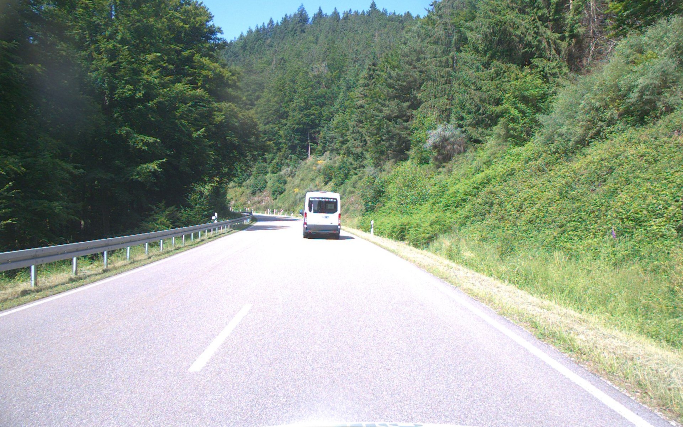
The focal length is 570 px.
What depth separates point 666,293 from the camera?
30.5ft

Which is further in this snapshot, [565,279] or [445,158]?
[445,158]

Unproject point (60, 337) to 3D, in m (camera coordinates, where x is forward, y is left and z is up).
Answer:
(6.95, 3.47, -1.47)

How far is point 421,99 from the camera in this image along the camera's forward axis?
214 feet

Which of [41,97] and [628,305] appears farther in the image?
[41,97]

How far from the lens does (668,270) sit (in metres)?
9.76

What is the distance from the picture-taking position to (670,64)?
1913 cm

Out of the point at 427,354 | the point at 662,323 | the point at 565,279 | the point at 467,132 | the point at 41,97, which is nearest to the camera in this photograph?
the point at 427,354

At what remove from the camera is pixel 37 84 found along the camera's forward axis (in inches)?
1158

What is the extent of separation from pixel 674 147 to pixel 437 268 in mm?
7329

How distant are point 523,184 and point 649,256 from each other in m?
10.6

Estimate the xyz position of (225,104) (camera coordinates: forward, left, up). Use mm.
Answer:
(69167, 14677, 12063)

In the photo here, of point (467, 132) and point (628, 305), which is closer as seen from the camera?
point (628, 305)

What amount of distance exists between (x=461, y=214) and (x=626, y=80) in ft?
31.7

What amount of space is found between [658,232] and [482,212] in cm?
1416

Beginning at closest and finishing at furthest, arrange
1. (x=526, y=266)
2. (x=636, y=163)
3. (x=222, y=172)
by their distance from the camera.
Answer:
(x=526, y=266) < (x=636, y=163) < (x=222, y=172)

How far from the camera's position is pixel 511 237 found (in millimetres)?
17694

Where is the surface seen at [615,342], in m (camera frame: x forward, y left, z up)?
(6.70, -3.13, -1.47)

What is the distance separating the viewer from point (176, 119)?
2549 inches

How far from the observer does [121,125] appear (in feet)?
176

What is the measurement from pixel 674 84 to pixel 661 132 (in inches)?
131

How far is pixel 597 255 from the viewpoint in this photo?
506 inches

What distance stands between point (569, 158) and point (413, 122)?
4980cm
